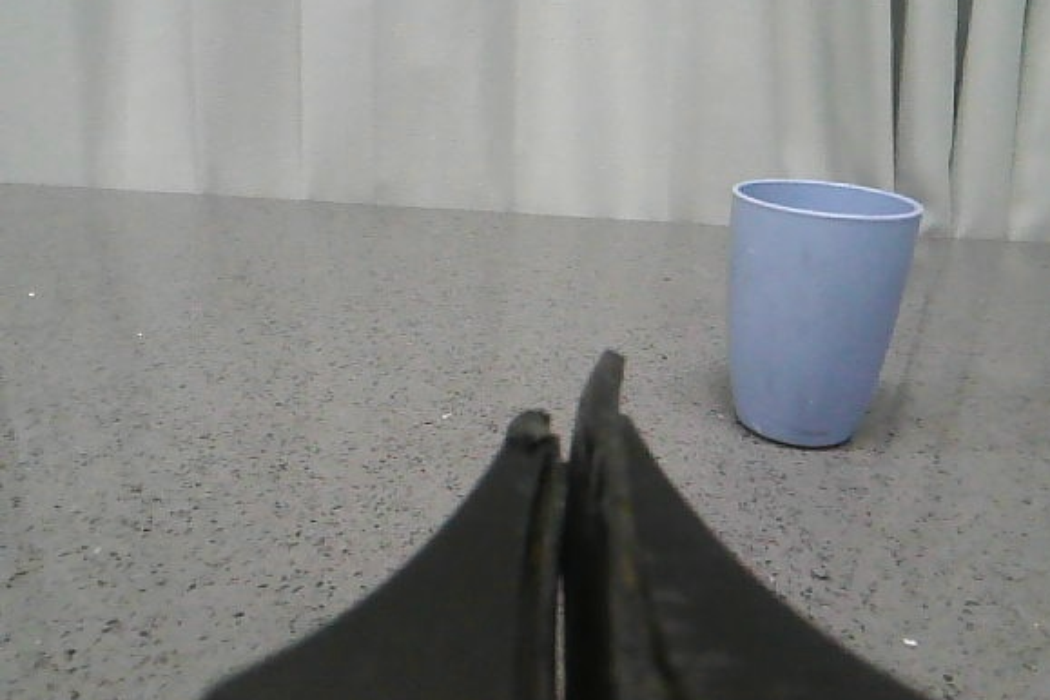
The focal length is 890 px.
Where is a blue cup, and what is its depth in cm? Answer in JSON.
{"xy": [824, 251], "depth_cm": 34.7}
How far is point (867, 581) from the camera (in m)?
0.29
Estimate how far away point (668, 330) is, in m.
0.52
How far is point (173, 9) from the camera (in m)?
0.73
